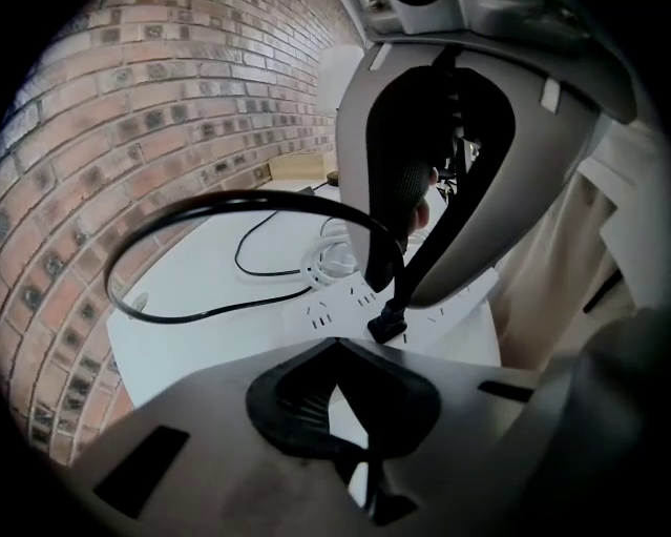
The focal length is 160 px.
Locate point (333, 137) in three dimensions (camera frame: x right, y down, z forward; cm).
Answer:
(-1.6, -100.5, 99.6)

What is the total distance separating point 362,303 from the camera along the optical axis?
137 millimetres

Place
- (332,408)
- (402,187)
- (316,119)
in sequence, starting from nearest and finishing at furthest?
(402,187)
(332,408)
(316,119)

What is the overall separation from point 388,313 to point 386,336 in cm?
2.8

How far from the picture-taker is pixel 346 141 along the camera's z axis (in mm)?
72

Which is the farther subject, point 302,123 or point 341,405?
point 302,123

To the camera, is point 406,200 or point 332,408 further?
point 332,408

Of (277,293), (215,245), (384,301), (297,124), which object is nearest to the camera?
(384,301)

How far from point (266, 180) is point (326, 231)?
1.521 ft

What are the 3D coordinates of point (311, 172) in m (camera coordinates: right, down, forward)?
(-0.085, -0.337, 0.501)

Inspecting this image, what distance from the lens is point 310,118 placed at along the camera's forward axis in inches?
26.36

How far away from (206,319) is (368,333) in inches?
7.40

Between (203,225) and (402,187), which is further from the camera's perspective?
(203,225)

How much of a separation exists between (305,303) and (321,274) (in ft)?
0.112

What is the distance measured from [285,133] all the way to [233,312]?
0.752m

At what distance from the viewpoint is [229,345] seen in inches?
5.48

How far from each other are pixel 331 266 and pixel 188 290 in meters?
0.226

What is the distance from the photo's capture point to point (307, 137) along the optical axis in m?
0.702

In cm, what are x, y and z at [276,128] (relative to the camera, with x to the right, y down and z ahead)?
(-24.2, -56.9, 49.3)

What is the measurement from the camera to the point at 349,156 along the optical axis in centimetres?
7.4

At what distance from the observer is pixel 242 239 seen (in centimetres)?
26.8

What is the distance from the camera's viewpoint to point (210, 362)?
125 millimetres

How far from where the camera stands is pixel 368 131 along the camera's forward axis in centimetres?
6.0
